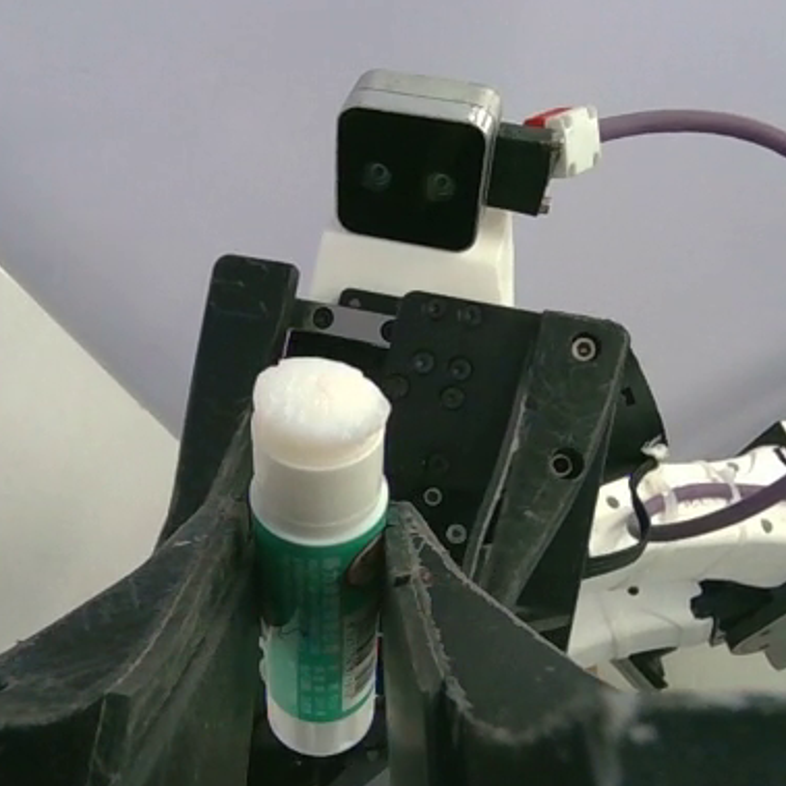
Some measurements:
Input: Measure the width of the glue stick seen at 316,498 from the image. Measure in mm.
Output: I'd put it at 16mm.
